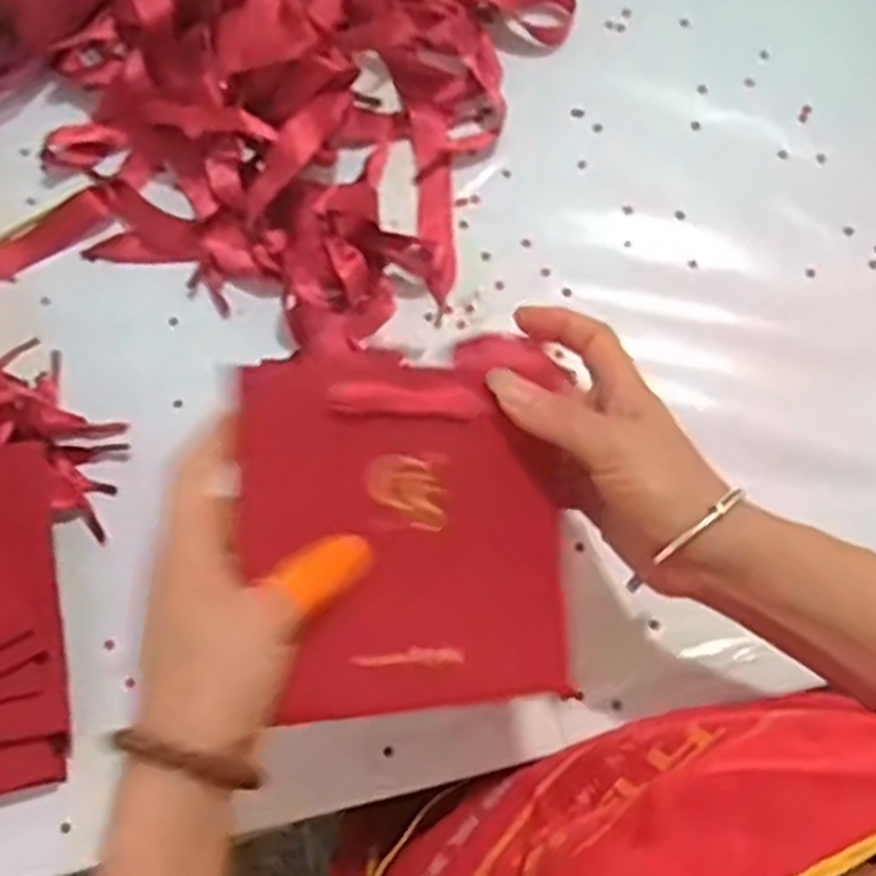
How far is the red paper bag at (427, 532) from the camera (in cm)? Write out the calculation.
Endpoints: (373, 350), (373, 716)
Physical size ≈ 14.8 cm
Size in pixels = 716 − 350 = 366 px
Focal length ≈ 920 px
Depth = focal length × physical size / size in pixels = 920 × 14.8 / 366 = 37.2 cm
